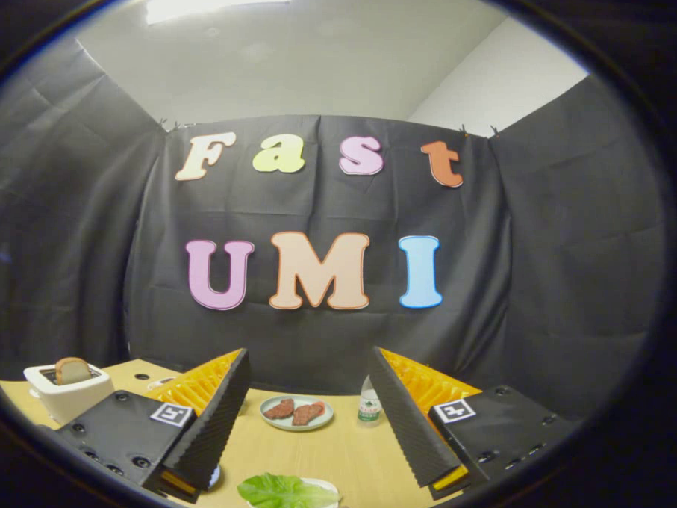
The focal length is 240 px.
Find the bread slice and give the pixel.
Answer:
(72, 370)

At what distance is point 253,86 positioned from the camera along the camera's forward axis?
1548mm

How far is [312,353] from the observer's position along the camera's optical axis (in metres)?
0.806

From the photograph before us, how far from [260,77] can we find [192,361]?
233.4 cm

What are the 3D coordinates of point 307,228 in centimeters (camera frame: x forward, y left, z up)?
(88.6, 11.1, 10.5)

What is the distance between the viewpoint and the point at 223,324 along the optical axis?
0.816 metres

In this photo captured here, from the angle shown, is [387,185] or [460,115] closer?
[387,185]

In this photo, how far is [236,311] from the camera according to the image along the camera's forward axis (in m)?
0.826

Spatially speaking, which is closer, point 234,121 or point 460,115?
point 234,121

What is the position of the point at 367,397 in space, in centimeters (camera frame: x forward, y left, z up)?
(47.6, -7.7, -37.8)

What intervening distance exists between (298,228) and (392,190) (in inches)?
15.99

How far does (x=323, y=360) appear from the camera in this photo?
80.3 cm

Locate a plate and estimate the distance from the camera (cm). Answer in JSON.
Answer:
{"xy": [296, 414], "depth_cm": 51.8}

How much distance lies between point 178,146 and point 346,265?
1138mm

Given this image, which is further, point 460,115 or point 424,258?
point 460,115

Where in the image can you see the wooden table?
[346, 449]

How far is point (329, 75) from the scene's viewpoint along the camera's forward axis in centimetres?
152.4

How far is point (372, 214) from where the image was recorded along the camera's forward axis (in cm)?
89.8

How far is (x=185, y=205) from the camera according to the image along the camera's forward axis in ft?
2.970

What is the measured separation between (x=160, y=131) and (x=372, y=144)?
123.4 centimetres
